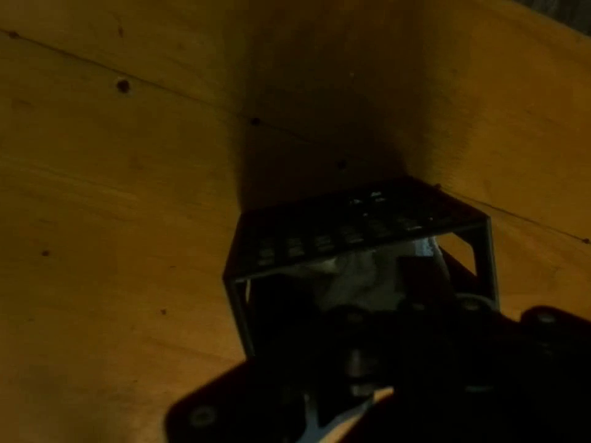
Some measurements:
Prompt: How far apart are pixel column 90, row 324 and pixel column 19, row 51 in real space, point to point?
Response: 19.4 centimetres

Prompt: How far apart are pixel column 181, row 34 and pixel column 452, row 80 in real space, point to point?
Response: 18.9 centimetres

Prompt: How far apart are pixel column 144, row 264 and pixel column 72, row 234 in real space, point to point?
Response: 5.2 centimetres

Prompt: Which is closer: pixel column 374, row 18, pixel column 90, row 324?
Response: pixel column 374, row 18

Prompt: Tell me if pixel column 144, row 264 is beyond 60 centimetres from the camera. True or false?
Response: false

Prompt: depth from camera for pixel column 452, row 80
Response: 32.0 centimetres

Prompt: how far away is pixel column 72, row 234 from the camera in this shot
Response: 33.7 centimetres

